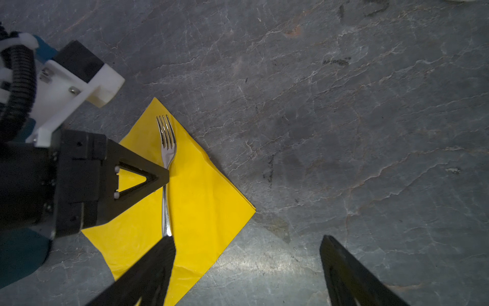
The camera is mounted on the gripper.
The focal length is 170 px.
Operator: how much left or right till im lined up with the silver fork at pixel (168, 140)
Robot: 10 centimetres to the left.
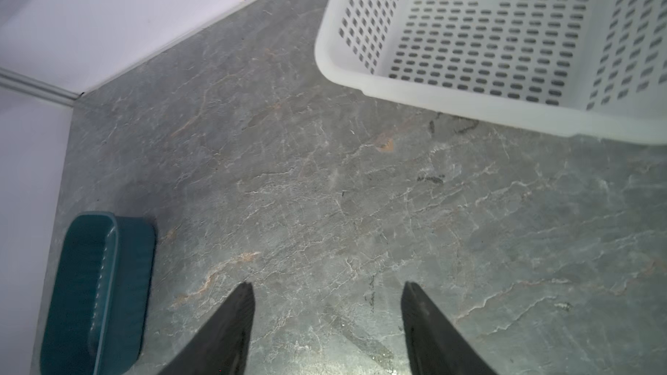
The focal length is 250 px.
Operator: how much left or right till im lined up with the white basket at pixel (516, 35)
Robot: 21 centimetres to the right.
